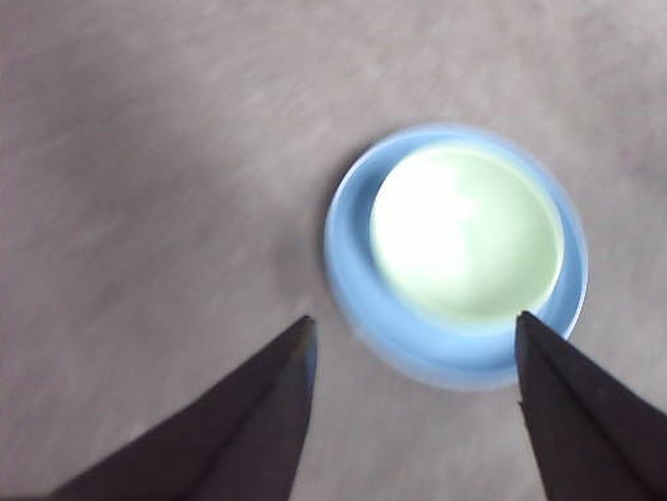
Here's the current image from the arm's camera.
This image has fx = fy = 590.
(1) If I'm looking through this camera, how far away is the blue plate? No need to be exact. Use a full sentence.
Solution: The z-distance from the camera to the blue plate is 415 mm.
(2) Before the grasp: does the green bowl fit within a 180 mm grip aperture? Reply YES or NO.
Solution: YES
